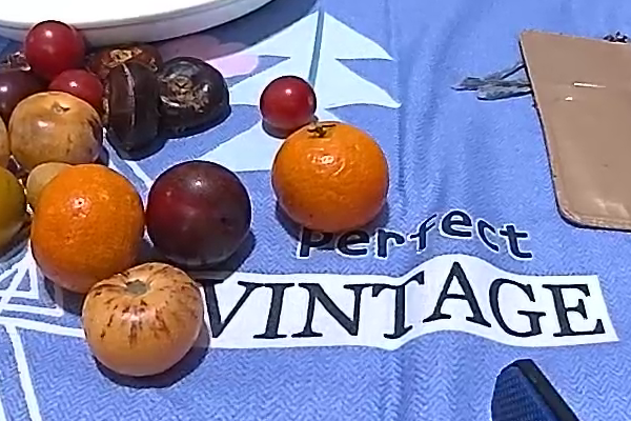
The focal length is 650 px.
Question: How wide is the bright orange mandarin at (327, 168) where the fingers would close on it?
Answer: 4.4cm.

Question: Which one is closer up, the bright orange mandarin at (327, 168) or the tan wallet at (626, 149)?
Answer: The bright orange mandarin.

